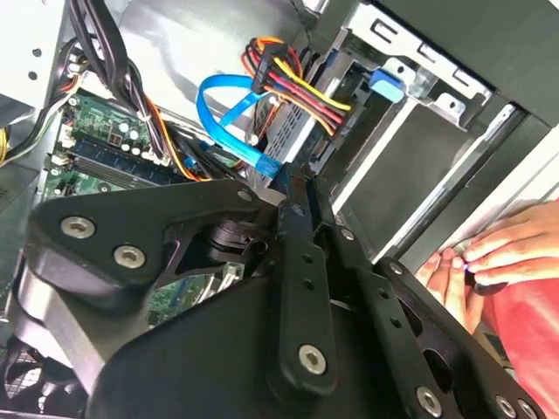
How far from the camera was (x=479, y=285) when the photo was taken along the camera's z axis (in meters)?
0.429

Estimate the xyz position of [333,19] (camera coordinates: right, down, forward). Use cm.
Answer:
(2.2, -7.6, 13.8)

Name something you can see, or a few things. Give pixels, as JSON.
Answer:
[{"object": "blue data cable", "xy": [229, 118]}]

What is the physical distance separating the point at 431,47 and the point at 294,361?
145 mm

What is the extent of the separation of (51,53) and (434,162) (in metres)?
0.213

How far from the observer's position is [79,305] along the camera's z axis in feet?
0.221

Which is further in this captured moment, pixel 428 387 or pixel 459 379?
pixel 459 379

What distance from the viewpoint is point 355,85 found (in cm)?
17.3

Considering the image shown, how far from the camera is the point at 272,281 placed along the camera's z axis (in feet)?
0.290

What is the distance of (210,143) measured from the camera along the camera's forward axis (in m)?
0.276

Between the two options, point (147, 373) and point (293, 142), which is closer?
point (147, 373)

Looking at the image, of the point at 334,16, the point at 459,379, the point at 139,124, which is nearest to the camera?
the point at 459,379

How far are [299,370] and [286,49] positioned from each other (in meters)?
0.150

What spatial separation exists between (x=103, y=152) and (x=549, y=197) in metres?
0.517

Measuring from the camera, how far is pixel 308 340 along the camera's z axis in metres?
0.068

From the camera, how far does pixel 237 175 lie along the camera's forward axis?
0.915 feet

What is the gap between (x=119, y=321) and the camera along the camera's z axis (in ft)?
0.226

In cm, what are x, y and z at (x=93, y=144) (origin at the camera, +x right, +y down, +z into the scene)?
(-16.2, -5.5, 30.0)
